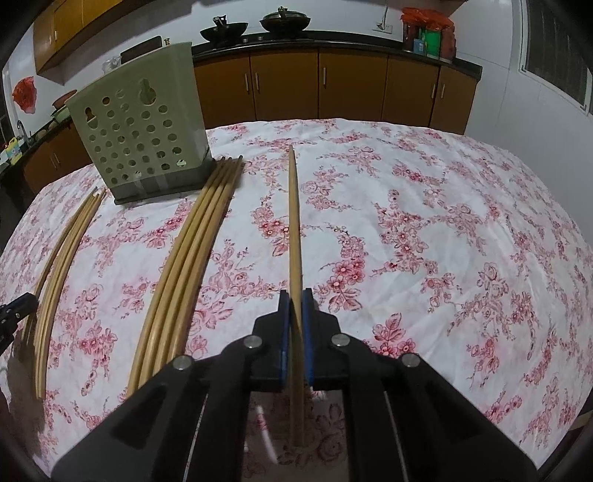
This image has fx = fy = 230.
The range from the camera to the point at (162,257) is 6.1 in.
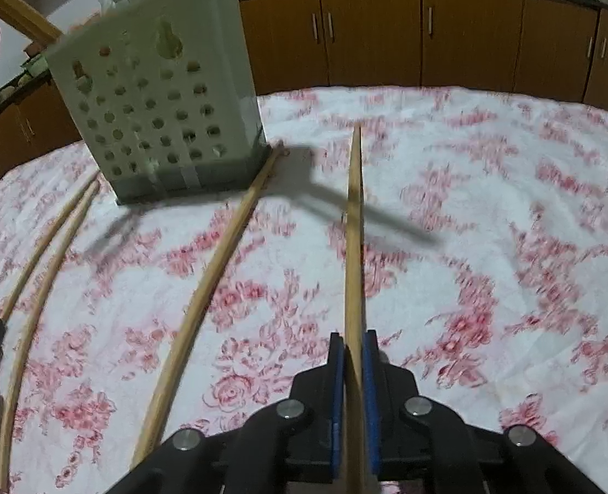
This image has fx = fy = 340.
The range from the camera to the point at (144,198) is 9.4 in.
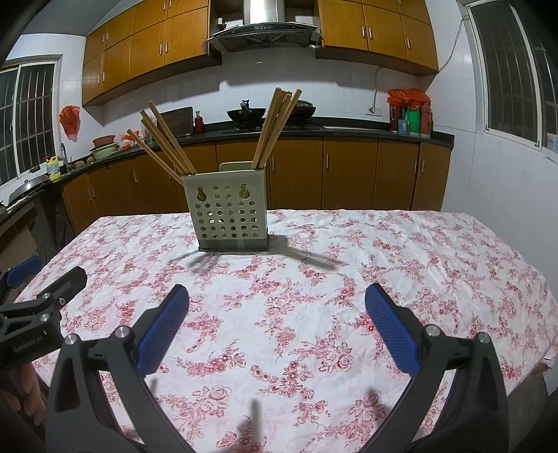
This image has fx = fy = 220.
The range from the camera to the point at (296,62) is 60.3 in.
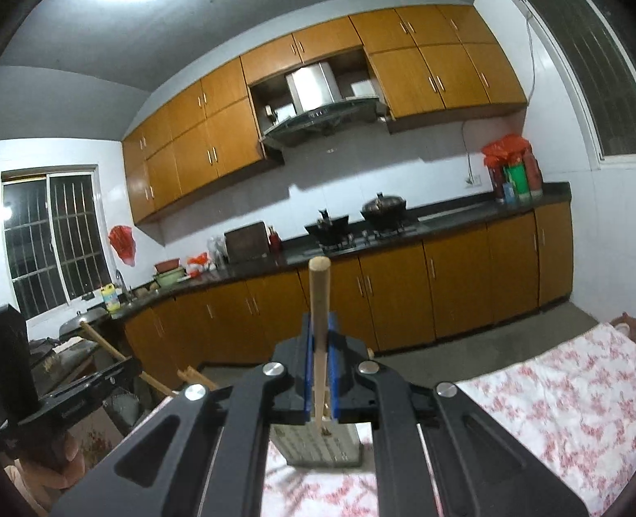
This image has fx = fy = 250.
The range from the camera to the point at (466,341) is 53.6 in.
